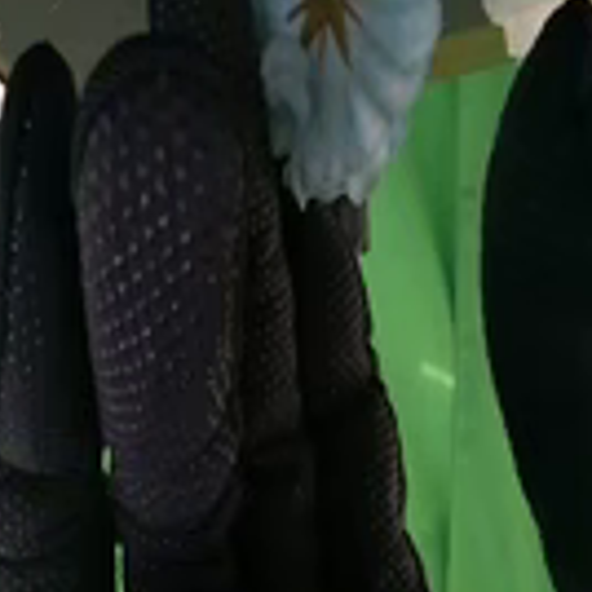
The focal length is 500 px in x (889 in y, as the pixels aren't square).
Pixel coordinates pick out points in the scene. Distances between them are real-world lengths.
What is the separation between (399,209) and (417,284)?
0.11 meters

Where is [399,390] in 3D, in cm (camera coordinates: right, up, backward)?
(25.9, -13.8, -131.4)

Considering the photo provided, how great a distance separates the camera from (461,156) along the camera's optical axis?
1258 millimetres

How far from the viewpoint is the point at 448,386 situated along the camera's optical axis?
50.62 inches

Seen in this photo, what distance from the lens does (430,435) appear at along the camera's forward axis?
1.30 m

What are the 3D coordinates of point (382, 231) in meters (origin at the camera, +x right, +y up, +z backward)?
(0.211, 0.088, -1.306)

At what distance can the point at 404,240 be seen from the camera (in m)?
1.30

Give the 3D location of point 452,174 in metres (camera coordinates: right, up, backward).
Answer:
(0.367, 0.160, -1.265)

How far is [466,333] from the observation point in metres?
1.28

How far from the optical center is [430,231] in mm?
1287

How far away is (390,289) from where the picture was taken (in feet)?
4.30

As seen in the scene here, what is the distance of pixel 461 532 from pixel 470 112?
0.58m

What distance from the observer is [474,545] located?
1302mm

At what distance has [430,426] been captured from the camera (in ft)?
4.27
